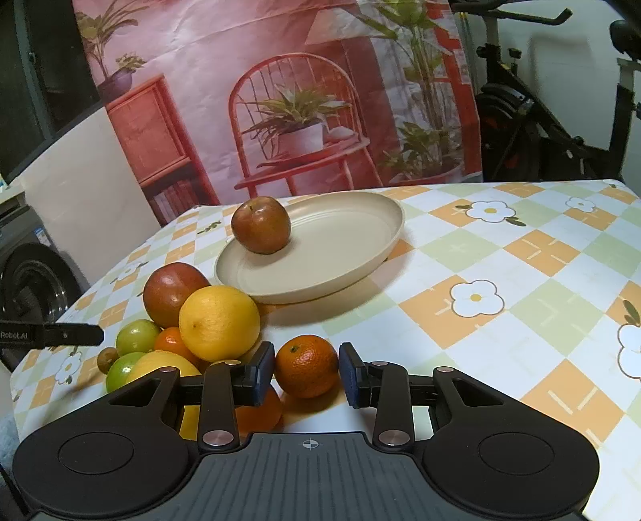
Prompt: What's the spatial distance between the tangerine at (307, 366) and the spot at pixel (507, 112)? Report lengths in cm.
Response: 122.7 centimeters

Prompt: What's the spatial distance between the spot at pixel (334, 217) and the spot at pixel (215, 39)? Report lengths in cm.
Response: 74.9 centimeters

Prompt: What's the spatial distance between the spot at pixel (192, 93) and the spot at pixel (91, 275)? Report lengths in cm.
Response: 98.8 centimeters

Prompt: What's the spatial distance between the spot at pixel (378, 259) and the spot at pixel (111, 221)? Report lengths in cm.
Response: 126.2 centimeters

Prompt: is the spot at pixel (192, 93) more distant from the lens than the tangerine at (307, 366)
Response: yes

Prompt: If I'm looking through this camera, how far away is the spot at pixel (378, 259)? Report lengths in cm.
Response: 22.9 centimeters

